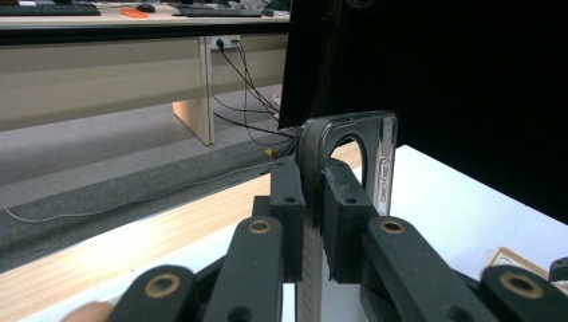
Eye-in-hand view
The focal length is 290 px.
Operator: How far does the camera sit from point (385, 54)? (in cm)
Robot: 123.0
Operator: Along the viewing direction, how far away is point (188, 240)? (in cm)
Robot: 42.4
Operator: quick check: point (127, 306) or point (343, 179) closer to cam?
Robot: point (127, 306)
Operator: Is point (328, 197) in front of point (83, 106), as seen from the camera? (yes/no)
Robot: yes
